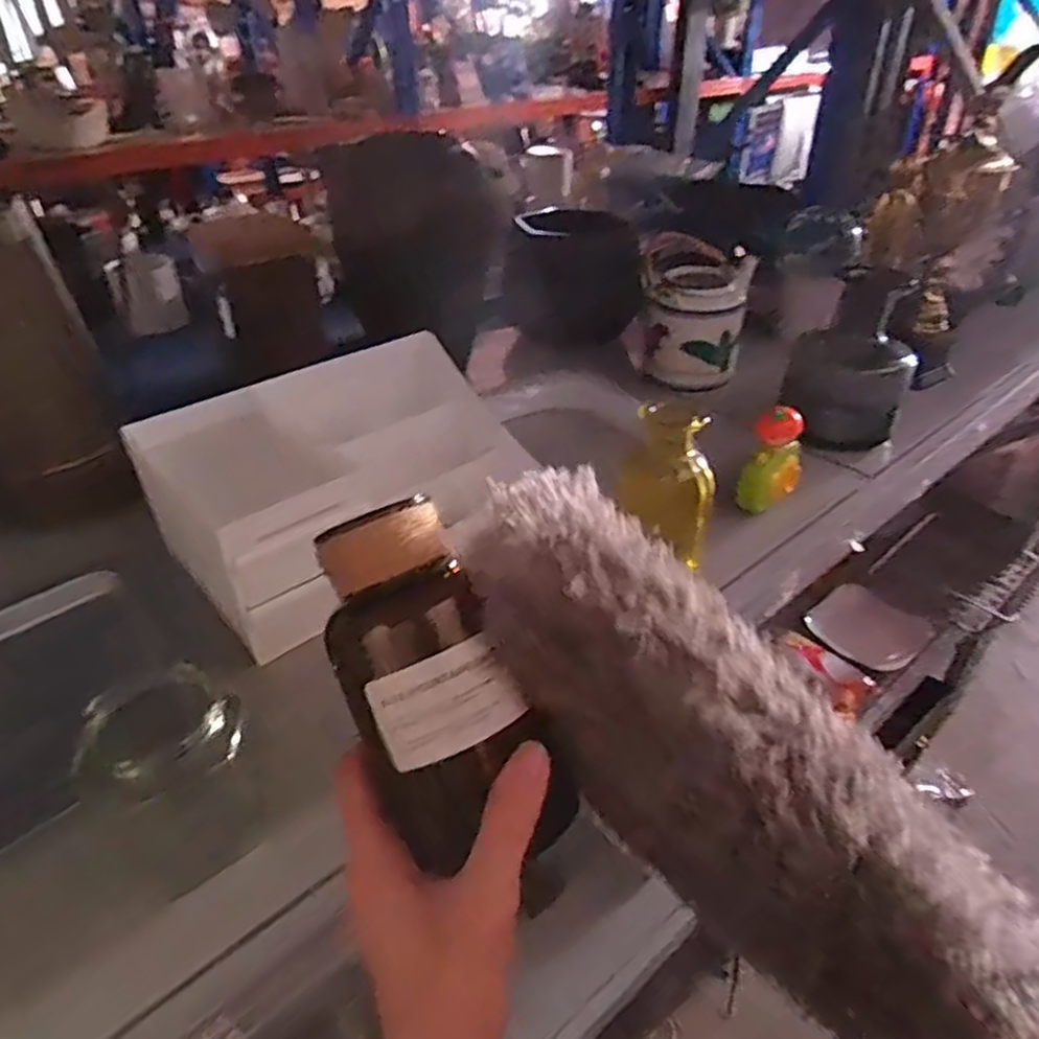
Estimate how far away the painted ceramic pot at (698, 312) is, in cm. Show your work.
Edge pixels: (702, 240), (671, 390)
Real span ≈ 18.2 cm
Span in pixels = sqrt((702 - 671)^2 + (390 - 240)^2) = 153 px
Focal length ≈ 730 px
Depth = focal length * real span / span in pixels = 730 * 18.2 / 153 = 86.8 cm
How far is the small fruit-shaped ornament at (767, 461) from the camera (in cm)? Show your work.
Edge pixels: (789, 406), (752, 515)
Real span ≈ 10.4 cm
Span in pixels = sqrt((789 - 752)^2 + (515 - 406)^2) = 115 px
Depth = focal length * real span / span in pixels = 730 * 10.4 / 115 = 66.0 cm
